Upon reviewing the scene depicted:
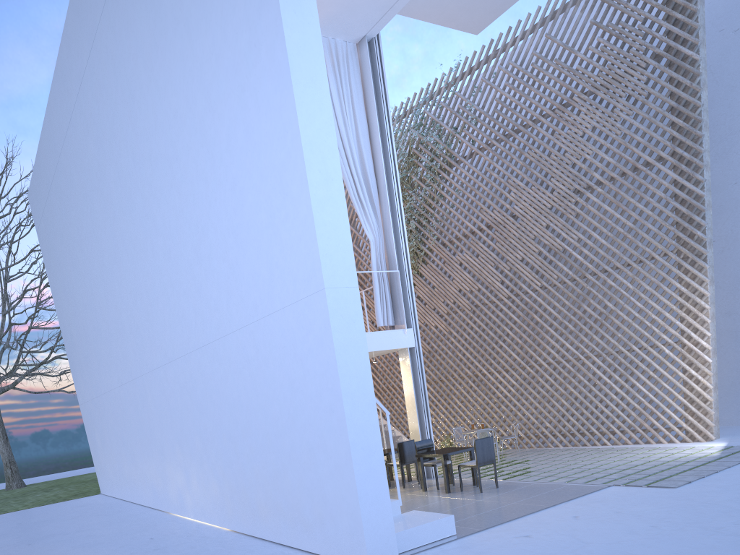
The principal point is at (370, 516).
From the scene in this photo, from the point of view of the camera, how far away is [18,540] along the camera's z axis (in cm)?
589

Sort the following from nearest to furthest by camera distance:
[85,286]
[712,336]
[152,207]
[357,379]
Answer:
[357,379] → [152,207] → [712,336] → [85,286]

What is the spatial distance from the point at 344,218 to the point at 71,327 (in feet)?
22.1

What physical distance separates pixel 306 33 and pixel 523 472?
353 cm

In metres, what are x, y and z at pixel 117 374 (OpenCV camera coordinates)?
(-2.79, -1.57, 6.57)

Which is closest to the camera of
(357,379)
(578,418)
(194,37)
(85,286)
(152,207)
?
(357,379)

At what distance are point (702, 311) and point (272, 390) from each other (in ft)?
13.2

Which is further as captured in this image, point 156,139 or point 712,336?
point 712,336

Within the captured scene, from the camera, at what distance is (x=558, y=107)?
562 cm

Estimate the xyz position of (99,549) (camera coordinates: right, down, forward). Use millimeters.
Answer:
(-2174, 265, 4776)

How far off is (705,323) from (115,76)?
16.8 ft

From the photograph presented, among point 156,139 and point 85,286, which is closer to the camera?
point 156,139

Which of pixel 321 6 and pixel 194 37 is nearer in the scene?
pixel 194 37

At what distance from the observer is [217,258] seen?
3.69 meters

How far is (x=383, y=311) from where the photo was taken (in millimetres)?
5365

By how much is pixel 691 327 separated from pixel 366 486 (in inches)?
156

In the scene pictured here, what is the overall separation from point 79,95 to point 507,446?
539 centimetres

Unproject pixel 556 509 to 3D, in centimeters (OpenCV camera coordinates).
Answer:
(117, -4, 372)

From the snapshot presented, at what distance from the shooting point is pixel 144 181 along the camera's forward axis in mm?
4413

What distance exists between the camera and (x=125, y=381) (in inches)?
250

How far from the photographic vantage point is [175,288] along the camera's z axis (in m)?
4.41

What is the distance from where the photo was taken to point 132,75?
4120 millimetres

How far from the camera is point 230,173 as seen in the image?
10.8 ft
